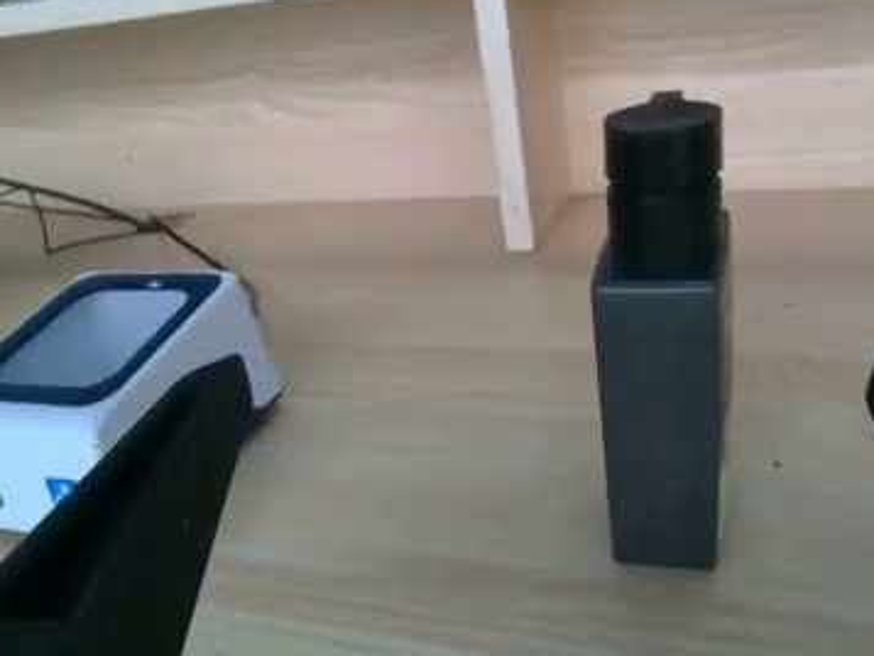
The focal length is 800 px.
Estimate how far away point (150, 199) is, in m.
0.686
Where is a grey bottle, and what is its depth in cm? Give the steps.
Position in the image: (659, 390)
Endpoints: (593, 330), (728, 330)
Size in the image = 728 - 593 = 135 px
Real size ~ 3.5 cm
Depth = focal length * real size / size in the image = 800 * 3.5 / 135 = 20.7 cm
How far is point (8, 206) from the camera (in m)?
0.740
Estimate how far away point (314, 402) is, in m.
0.377
